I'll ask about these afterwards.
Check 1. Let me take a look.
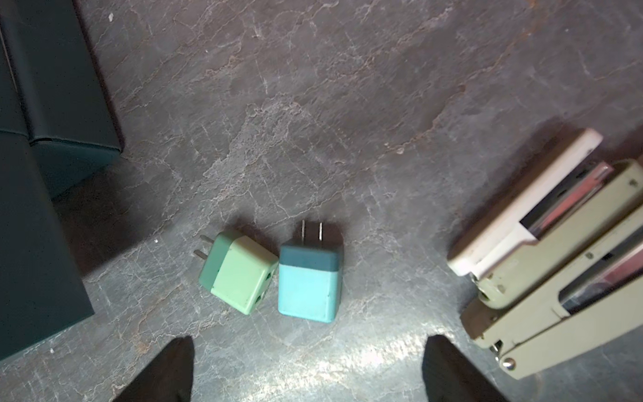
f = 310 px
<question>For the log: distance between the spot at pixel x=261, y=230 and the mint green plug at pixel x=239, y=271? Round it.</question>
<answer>4 cm</answer>
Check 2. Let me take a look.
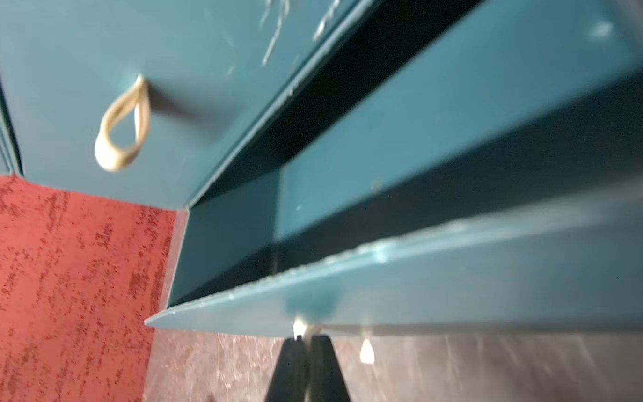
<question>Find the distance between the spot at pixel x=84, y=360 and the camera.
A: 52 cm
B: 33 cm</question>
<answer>A</answer>
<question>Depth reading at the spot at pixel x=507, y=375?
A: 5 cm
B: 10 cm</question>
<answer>B</answer>
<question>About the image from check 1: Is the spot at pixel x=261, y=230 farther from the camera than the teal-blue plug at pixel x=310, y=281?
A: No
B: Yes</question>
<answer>B</answer>
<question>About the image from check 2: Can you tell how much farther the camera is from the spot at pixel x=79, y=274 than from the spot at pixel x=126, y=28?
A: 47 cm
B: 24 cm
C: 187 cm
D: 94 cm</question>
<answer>A</answer>
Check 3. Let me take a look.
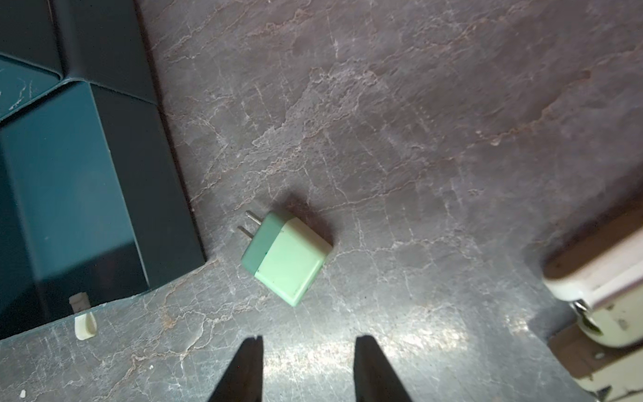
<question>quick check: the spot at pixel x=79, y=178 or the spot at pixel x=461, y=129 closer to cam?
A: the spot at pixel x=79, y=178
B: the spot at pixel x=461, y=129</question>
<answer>B</answer>
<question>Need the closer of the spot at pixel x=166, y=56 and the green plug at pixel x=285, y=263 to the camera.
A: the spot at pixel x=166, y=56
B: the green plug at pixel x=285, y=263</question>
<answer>B</answer>
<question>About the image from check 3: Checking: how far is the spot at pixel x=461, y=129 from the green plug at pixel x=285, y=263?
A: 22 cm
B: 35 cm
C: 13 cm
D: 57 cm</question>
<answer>C</answer>
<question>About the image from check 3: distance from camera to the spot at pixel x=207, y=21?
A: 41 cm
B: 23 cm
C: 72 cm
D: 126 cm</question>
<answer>B</answer>
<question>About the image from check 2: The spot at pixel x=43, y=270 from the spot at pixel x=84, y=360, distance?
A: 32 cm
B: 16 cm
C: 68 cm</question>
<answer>B</answer>
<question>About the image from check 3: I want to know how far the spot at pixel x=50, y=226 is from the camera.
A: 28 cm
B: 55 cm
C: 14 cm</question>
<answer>A</answer>
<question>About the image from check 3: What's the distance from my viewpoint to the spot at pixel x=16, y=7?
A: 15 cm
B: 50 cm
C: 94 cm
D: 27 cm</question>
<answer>A</answer>
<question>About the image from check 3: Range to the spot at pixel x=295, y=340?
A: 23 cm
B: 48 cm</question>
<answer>A</answer>
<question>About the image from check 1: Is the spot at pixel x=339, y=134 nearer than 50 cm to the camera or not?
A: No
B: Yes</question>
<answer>B</answer>
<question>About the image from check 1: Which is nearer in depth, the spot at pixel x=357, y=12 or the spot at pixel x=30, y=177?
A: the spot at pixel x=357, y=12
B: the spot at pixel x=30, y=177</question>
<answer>B</answer>
